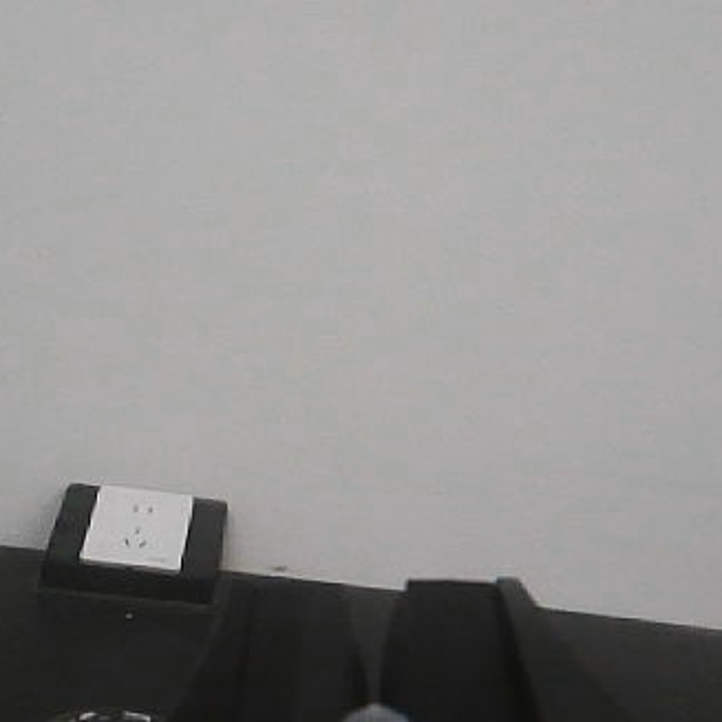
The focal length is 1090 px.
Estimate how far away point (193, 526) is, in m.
0.996
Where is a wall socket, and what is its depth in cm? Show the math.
Location: (140, 526)
Edge pixels: (89, 522), (187, 537)
Size in the image = sqrt((187 - 89)^2 + (537 - 522)^2) = 99 px
Real size: about 8.8 cm
Depth = focal length * real size / size in the image = 1090 * 8.8 / 99 = 96.9 cm
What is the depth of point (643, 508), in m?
1.062
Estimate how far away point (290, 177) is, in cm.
98.3
